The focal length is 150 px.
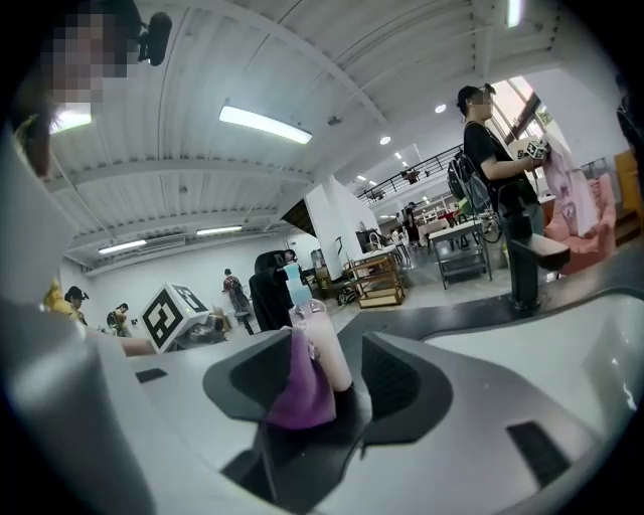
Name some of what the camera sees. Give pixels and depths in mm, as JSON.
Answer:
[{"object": "bottle", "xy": [325, 346], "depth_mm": 170}]

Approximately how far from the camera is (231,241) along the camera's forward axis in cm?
438.4

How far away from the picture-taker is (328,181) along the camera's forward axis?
9.583ft

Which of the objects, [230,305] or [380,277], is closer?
[380,277]

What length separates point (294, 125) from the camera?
1500mm

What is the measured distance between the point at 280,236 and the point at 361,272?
360.8 centimetres

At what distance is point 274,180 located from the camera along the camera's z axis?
296.1 cm

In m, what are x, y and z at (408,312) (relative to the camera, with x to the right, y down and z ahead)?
(0.206, 0.136, 0.341)

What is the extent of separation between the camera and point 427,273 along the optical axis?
88.22 inches

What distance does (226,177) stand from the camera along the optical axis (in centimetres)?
225.5

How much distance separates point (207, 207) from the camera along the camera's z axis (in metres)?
2.815

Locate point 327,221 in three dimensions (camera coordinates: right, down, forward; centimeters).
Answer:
(4.6, -92.2, 378.2)

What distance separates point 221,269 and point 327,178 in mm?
3943

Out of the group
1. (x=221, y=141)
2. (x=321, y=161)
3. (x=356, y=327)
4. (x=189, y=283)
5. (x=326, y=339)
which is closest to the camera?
(x=326, y=339)

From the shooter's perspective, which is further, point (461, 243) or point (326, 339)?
point (461, 243)

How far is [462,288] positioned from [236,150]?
374.0 cm

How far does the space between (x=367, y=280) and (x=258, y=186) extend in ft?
9.570

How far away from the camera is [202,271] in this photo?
3718mm
